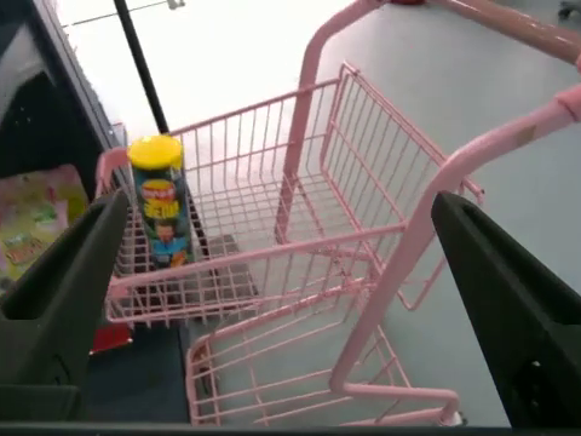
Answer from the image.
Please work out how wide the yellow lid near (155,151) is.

0.068 metres

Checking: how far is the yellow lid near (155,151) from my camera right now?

0.496 metres

